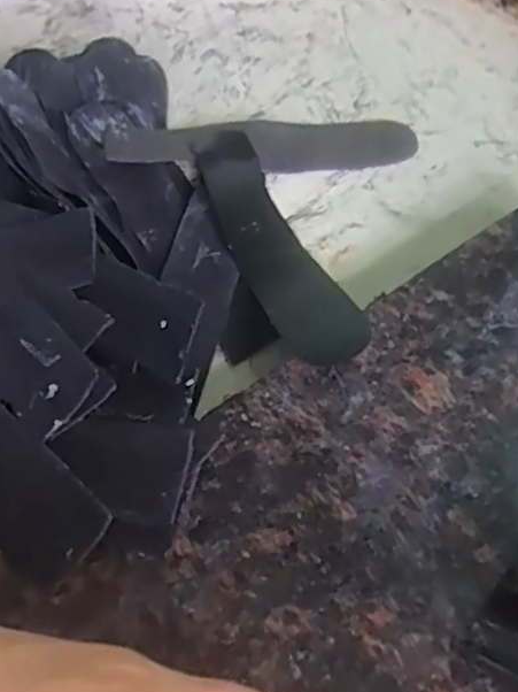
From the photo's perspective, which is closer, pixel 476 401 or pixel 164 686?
pixel 164 686

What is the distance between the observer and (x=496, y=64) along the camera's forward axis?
1.349ft

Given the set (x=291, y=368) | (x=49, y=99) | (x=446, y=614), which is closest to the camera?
(x=446, y=614)

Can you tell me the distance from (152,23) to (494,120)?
0.786 ft

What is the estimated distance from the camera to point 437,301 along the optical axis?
0.958 feet

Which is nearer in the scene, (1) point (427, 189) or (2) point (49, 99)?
(1) point (427, 189)

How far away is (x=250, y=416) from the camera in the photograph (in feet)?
0.882

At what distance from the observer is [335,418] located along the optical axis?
0.265 metres

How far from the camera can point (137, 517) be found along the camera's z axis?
0.239m

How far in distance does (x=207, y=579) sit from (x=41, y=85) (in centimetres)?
31.7

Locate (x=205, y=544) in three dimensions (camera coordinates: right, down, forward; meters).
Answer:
(-0.019, 0.071, 0.243)

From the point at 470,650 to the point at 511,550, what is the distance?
0.123ft

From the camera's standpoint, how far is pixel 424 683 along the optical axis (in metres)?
0.216

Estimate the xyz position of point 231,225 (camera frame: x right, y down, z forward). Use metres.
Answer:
(-0.014, -0.061, 0.337)

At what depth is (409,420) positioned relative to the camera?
0.866 feet

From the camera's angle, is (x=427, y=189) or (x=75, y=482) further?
(x=427, y=189)

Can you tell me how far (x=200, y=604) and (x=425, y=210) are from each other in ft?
0.756

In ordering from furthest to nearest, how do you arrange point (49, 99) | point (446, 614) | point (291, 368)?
1. point (49, 99)
2. point (291, 368)
3. point (446, 614)

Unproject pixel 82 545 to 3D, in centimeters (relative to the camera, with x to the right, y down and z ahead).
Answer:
(-6.3, 7.1, 24.0)

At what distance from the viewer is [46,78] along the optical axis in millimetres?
410

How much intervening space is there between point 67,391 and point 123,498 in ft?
0.168

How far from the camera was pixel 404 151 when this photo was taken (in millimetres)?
376

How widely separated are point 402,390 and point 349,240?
105 millimetres
